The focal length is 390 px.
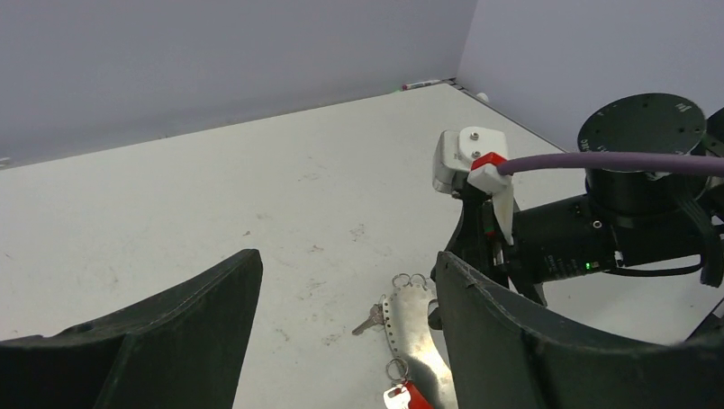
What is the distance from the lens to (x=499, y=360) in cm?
8.0

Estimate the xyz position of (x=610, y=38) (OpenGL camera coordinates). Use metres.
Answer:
(0.478, 0.319, -0.749)

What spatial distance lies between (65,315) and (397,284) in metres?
0.37

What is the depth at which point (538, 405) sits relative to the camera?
0.06m

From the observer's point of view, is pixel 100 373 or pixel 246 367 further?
pixel 246 367

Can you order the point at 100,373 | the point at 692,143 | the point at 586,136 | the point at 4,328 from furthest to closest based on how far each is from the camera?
the point at 4,328, the point at 586,136, the point at 692,143, the point at 100,373

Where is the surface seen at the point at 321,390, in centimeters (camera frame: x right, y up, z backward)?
(-4.0, -18.3, -37.7)

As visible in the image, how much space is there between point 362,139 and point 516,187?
29.5 centimetres

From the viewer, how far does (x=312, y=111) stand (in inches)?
32.05

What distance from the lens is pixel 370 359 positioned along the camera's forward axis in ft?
1.34

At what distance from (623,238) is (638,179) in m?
0.06

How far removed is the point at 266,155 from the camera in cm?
67.6

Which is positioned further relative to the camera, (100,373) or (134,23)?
(134,23)

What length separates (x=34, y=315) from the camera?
39.9cm

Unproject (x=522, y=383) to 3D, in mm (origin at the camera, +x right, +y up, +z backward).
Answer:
(29, -32, -68)

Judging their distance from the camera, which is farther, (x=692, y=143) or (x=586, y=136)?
(x=586, y=136)

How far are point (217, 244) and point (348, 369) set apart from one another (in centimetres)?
23.7

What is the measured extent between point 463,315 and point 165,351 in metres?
0.07

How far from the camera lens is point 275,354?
0.40 m

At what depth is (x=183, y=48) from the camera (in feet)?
2.14

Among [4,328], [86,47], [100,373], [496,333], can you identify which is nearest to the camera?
[100,373]

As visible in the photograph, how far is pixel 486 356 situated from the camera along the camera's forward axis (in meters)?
0.09

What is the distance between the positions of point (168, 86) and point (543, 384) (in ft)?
2.47
